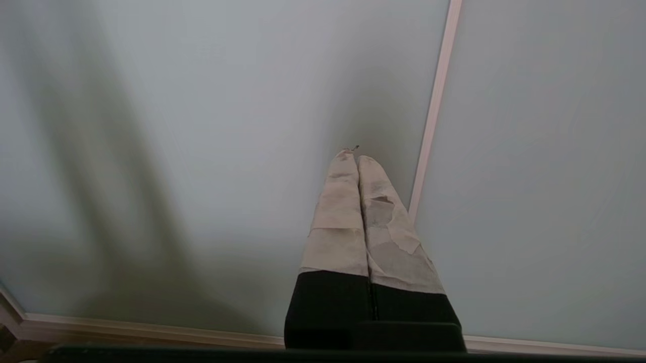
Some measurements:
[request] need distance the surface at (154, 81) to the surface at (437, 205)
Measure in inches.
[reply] roughly 18.7 in
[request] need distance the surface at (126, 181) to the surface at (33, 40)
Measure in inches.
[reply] roughly 9.2 in
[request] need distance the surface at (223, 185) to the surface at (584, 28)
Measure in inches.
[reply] roughly 21.3 in
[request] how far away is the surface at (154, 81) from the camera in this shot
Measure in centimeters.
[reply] 45.9 cm or so.
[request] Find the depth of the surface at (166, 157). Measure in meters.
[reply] The depth is 0.530 m.
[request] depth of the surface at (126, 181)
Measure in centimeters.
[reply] 56.4 cm, roughly.
